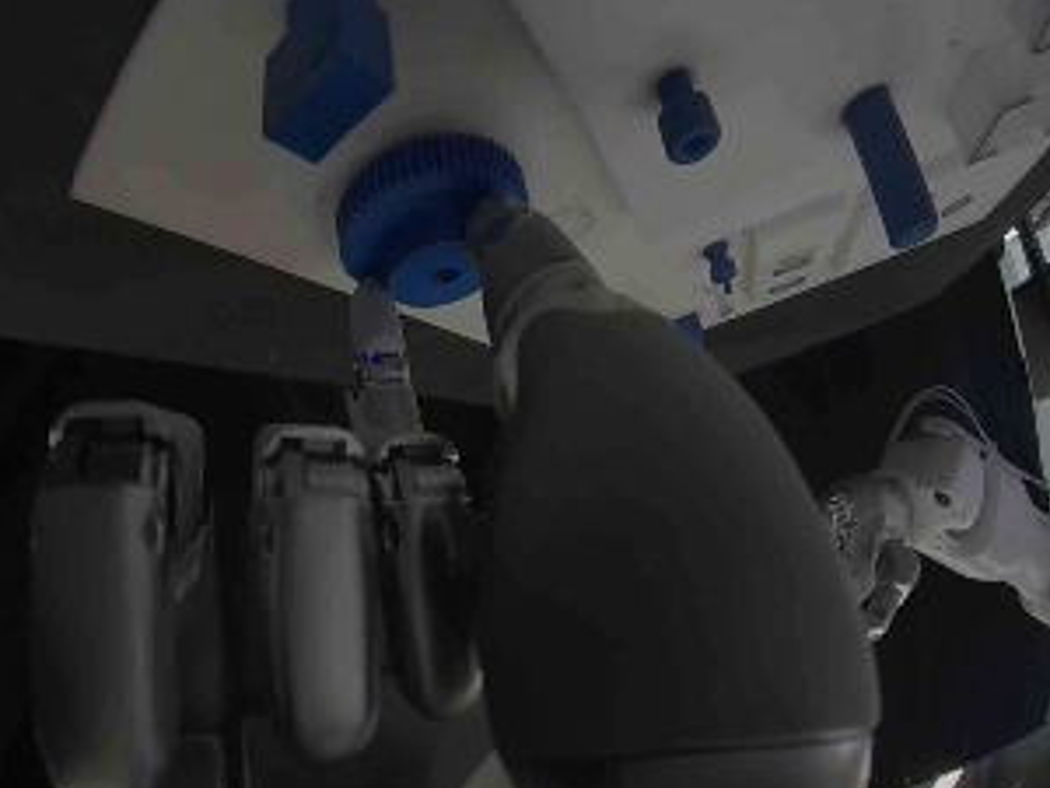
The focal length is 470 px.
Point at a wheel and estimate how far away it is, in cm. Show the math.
Pixel: (435, 208)
Endpoints: (386, 285), (467, 134)
Apparent span = √((467 − 386)² + (285 − 134)²) = 171 px
Physical span ≈ 4.5 cm
Distance from the camera = focal length × physical span ÷ apparent span = 470 × 4.5 ÷ 171 = 12.4 cm
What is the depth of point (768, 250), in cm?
21.5
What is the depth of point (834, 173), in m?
0.166
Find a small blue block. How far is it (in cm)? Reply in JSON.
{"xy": [327, 57], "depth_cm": 6.2}
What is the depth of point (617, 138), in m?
0.110
